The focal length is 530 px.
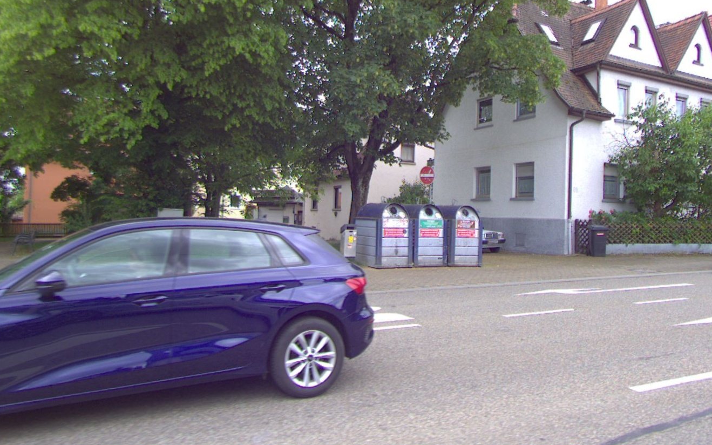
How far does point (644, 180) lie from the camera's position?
1858 cm

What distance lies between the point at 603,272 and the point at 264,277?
1185 cm

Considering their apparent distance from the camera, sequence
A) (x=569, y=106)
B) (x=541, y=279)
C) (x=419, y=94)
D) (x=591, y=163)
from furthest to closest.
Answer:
(x=591, y=163), (x=569, y=106), (x=419, y=94), (x=541, y=279)

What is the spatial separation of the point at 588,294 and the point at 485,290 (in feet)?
6.26

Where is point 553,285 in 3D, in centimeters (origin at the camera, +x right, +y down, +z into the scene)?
(424, 129, 1148)

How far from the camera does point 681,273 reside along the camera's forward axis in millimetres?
13832

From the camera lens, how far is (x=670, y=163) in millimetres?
18079

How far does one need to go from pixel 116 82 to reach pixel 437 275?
400 inches

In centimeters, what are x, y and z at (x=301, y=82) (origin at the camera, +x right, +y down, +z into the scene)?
(-154, -382, 1492)

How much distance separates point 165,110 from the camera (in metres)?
14.2

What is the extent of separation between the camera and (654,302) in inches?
359

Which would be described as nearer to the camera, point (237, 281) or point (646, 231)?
point (237, 281)

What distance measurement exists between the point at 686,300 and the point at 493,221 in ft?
45.1

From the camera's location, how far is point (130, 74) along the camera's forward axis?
1214 cm

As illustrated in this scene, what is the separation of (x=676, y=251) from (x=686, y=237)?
0.98m

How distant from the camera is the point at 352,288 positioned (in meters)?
4.64

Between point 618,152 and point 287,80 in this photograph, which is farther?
point 618,152

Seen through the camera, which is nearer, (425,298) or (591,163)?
(425,298)

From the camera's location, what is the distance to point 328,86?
14.1m

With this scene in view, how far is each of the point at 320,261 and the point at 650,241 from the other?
60.2ft

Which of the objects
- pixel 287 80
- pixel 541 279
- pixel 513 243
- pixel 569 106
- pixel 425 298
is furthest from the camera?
pixel 513 243

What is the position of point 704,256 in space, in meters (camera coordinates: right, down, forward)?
(11.41, 1.07, 17.44)

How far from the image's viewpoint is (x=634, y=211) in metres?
19.2
